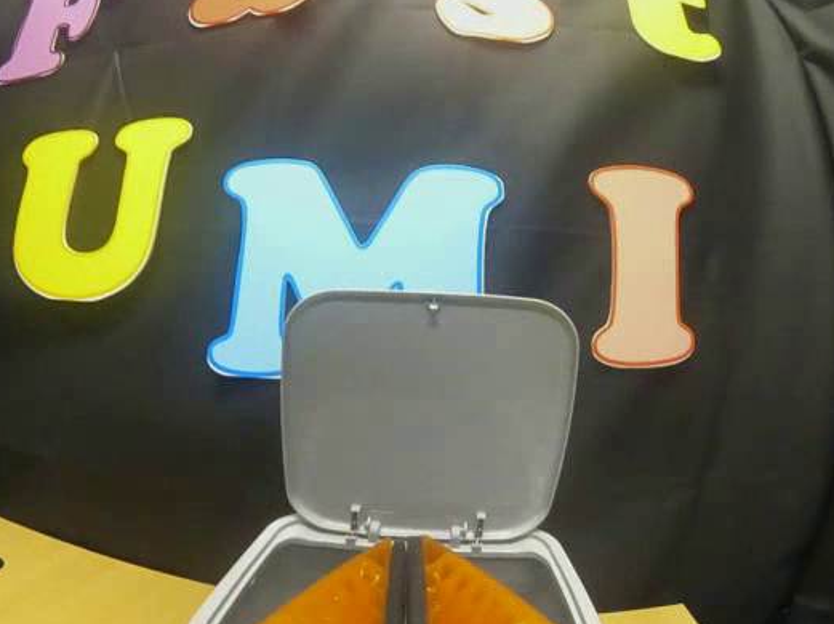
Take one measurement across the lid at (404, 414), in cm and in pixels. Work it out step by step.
Physical span ≈ 19.4 cm
Opposite edges: (282, 408), (568, 422)
Span in pixels = √((568 - 282)² + (422 - 408)²) = 286 px
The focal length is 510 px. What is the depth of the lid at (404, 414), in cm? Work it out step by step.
Depth = focal length · physical span / span in pixels = 510 · 19.4 / 286 = 34.6 cm
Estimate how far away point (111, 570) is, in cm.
54.7
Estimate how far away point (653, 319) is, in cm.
60.8
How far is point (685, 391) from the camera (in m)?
0.613
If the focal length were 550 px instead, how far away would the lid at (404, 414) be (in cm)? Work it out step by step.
Depth = focal length · physical span / span in pixels = 550 · 19.4 / 286 = 37.3 cm
